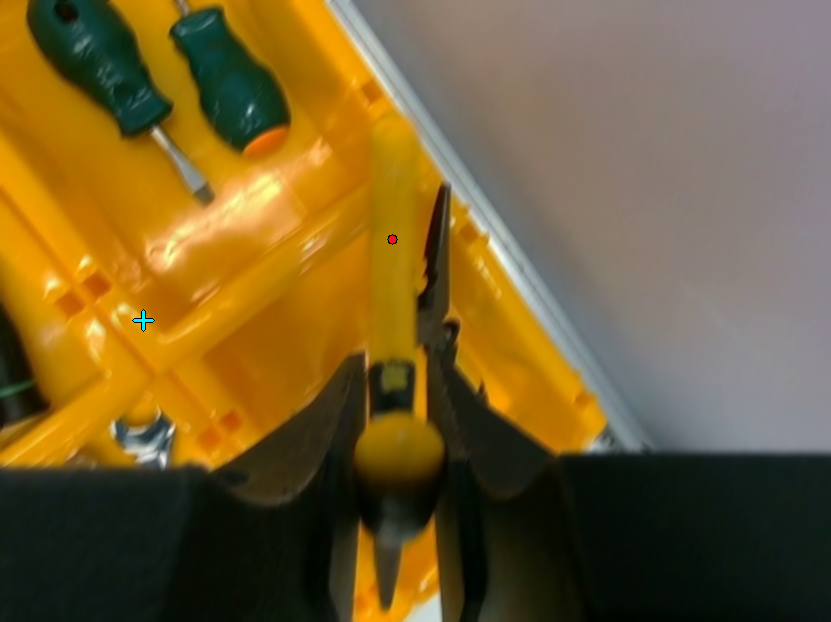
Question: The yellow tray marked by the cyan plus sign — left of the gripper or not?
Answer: Yes

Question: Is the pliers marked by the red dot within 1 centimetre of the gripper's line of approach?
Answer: No

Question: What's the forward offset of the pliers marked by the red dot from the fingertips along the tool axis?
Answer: The pliers marked by the red dot is 1.6 centimetres ahead.

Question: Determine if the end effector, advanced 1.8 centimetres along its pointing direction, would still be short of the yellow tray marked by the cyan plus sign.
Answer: Yes

